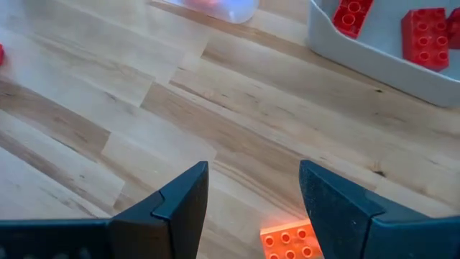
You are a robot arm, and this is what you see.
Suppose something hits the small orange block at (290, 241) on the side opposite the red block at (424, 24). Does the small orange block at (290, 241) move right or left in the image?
Right

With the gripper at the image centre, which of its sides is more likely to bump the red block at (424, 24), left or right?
Right

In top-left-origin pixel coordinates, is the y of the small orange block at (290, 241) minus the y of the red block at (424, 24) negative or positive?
Positive

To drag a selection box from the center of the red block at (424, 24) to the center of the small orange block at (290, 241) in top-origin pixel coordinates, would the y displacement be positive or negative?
Positive

